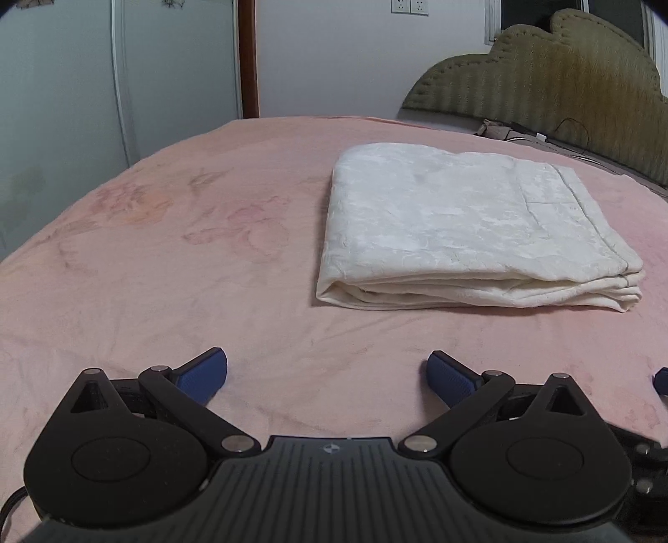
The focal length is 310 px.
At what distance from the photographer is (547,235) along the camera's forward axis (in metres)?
0.202

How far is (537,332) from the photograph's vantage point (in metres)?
0.155

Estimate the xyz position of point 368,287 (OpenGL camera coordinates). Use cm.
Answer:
(1.9, -0.4, -16.4)

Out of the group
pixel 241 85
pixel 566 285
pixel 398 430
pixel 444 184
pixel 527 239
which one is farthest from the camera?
pixel 241 85

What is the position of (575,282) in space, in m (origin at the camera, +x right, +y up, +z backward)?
(0.166, -0.002, -0.164)

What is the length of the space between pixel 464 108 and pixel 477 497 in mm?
1560

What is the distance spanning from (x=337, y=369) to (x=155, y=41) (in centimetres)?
120.7

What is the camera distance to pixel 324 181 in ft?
1.031

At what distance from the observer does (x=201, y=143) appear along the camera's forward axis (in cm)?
47.4

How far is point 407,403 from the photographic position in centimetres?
12.5

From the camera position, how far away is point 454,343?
0.151 m

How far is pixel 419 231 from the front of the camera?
7.43 inches

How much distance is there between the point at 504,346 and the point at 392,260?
7.9 centimetres

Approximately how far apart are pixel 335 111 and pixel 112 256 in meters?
1.488

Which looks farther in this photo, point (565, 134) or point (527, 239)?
point (565, 134)

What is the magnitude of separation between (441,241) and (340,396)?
0.354 ft

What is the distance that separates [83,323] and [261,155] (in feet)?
1.062

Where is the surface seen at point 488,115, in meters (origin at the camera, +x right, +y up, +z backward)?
(0.743, 0.777, -1.194)

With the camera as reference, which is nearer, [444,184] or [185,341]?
[185,341]

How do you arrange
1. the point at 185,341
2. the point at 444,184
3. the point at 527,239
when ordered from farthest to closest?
the point at 444,184
the point at 527,239
the point at 185,341

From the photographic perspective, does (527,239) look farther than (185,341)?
Yes

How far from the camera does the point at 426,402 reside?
0.125 meters

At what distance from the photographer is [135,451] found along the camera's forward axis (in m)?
0.051
